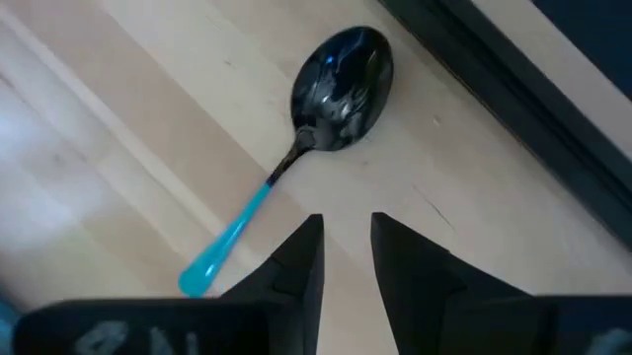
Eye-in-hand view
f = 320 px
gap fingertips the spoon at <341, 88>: 2 inches
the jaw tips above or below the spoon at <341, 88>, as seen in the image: below
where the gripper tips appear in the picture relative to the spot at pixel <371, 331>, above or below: above
